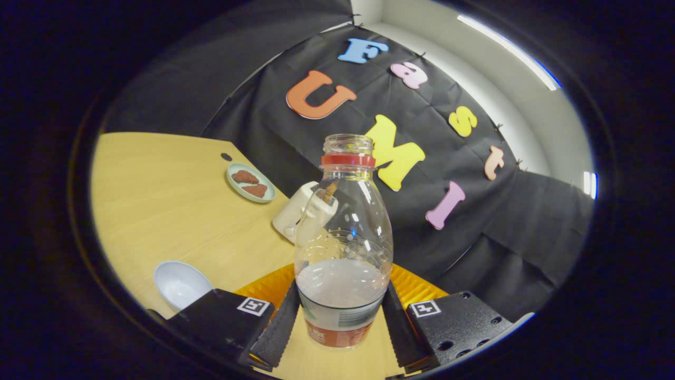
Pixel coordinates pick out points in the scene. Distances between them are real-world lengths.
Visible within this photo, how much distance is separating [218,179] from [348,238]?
520 mm

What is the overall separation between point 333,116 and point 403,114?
1.229 feet

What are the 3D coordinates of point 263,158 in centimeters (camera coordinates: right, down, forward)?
(-37.7, -21.1, 75.1)

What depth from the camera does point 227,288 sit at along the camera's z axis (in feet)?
0.631

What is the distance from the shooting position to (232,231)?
12.62 inches

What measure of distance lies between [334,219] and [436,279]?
1.204 metres

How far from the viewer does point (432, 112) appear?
78.6 cm

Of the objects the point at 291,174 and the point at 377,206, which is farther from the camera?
the point at 291,174

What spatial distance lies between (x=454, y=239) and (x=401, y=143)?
0.740 meters

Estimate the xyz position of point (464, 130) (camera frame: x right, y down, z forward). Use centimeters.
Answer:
(76.7, -47.9, 81.2)

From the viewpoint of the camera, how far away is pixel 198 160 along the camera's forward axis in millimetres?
404

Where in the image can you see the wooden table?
(169,206)

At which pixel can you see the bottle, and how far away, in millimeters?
[343,248], 83 millimeters

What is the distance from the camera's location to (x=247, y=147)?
737mm

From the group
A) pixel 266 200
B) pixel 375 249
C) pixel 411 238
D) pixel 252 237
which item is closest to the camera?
pixel 375 249

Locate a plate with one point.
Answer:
(250, 182)

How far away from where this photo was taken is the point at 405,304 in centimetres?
7.3

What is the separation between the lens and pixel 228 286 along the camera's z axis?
0.655 feet

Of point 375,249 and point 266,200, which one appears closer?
point 375,249

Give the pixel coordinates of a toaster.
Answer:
(300, 211)

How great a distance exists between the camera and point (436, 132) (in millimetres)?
805
